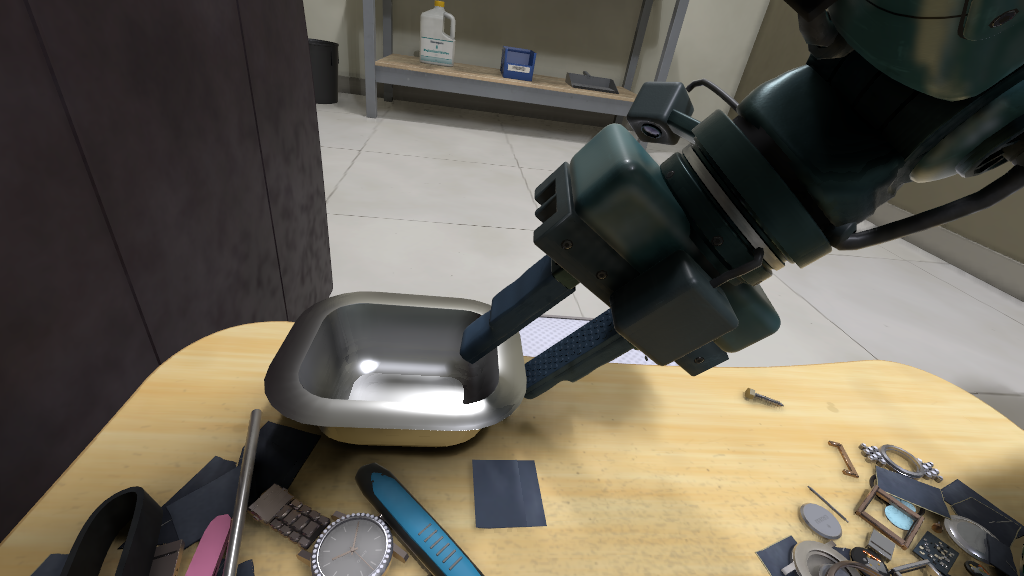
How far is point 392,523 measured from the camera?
0.196 metres

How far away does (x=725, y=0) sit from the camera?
243.0 centimetres

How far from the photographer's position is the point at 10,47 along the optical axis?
20.3cm

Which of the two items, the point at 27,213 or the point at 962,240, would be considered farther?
the point at 962,240

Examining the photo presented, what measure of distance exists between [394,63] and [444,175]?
0.865m

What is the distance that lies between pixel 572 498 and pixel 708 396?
139mm

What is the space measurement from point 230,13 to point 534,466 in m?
0.451

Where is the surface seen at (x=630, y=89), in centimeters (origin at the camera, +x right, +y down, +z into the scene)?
(69.0, -115.6, 254.2)

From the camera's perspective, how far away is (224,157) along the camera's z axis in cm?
39.2

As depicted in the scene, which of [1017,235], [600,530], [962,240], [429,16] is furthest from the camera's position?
[429,16]

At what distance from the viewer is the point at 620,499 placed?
23.0 centimetres

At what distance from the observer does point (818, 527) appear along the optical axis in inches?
8.98

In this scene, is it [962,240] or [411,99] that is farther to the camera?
[411,99]

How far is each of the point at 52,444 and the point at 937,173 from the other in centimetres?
42.3

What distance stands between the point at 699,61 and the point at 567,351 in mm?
2928

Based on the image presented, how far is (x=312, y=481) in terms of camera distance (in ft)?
0.705

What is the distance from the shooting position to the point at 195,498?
0.198 meters

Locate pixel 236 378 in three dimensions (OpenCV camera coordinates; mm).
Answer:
(-166, 55, 264)

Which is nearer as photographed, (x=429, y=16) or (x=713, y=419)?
(x=713, y=419)

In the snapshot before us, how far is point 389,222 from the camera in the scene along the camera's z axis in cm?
112.5

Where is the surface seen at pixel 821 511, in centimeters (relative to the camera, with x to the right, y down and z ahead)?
(16.8, 12.1, 23.7)

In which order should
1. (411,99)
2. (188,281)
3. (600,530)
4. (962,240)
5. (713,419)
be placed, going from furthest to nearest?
(411,99) > (962,240) > (188,281) > (713,419) > (600,530)

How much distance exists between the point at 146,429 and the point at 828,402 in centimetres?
43.3
